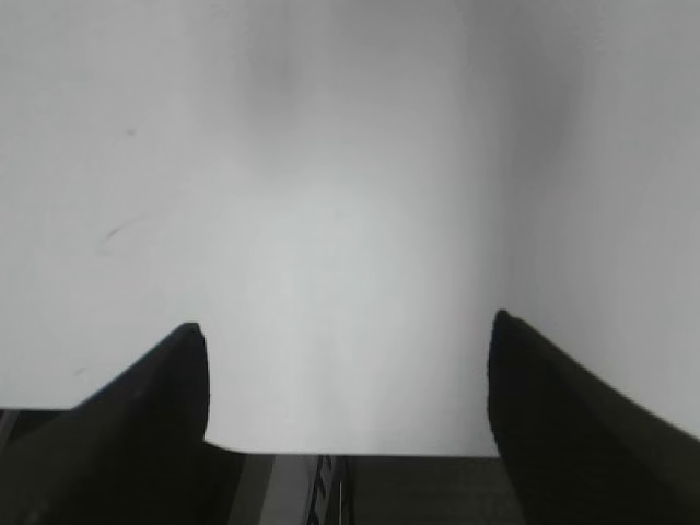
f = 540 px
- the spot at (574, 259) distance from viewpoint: 25.1 cm
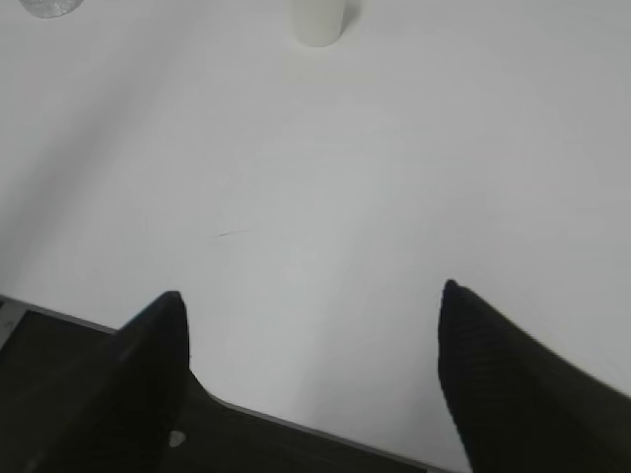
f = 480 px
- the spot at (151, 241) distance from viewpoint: 39.4 cm
